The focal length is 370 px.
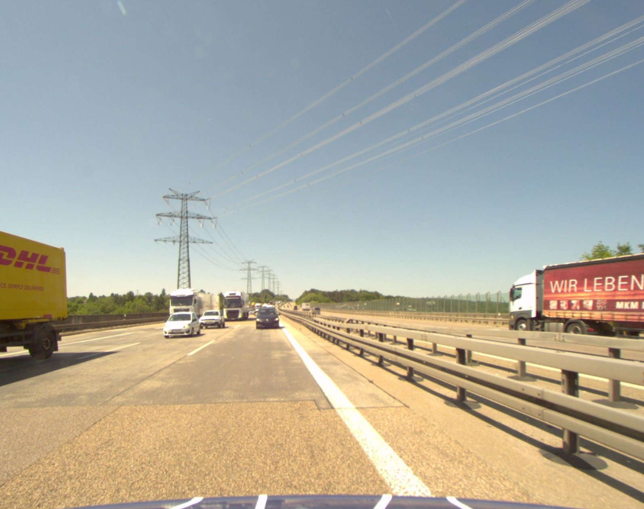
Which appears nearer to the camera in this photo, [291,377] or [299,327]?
[291,377]

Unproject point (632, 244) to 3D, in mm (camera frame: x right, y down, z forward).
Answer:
(27586, -420, 39237)

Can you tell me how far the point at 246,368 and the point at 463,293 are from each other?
149ft

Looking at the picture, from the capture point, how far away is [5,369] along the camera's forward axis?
9.41 meters

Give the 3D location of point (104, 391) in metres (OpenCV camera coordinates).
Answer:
(-4.57, 2.83, 6.72)

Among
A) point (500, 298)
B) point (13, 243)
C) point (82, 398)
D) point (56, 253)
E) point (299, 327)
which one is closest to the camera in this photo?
point (82, 398)

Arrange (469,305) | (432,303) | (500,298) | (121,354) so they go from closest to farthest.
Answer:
(121,354)
(500,298)
(469,305)
(432,303)

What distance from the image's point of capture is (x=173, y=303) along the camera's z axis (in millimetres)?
34071

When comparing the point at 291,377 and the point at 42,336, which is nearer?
the point at 291,377

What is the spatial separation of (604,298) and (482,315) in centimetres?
2704

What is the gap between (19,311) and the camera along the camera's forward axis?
9751 millimetres

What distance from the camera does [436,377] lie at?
230 inches

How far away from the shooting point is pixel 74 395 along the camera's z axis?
6.33 meters

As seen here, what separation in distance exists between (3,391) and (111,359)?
16.5 ft

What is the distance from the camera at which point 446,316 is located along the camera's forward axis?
53515 mm

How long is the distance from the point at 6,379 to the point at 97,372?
218cm

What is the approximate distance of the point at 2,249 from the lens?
9435 millimetres

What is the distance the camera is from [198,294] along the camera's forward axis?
36371 millimetres

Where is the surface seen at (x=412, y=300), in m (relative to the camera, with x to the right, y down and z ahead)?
(14.80, 8.29, 65.96)

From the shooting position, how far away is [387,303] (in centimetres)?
7958

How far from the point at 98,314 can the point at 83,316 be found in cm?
278

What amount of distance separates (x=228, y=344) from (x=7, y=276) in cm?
903

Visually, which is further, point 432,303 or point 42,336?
point 432,303
